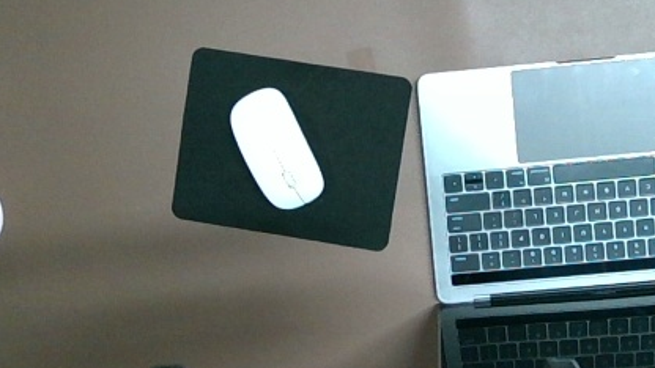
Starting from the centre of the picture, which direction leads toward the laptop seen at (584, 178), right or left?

right

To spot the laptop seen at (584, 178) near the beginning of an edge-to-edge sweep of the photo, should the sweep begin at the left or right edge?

right

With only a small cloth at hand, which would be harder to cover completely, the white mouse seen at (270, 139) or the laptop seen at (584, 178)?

the laptop

